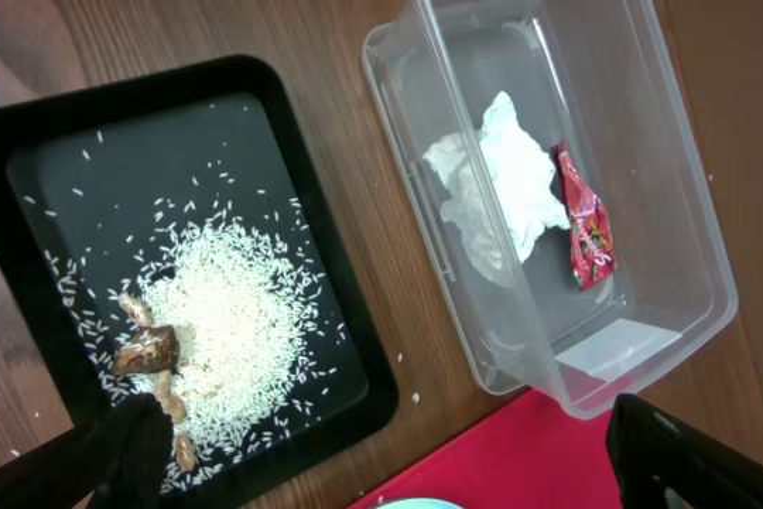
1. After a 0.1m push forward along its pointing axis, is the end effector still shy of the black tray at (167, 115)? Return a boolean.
True
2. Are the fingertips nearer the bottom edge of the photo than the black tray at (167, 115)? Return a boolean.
True.
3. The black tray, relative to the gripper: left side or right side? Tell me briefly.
Should be left.
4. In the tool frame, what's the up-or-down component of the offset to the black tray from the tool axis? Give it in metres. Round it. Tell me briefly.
0.02m up relative to the gripper axis.
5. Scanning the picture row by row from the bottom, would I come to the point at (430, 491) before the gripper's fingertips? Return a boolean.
True.
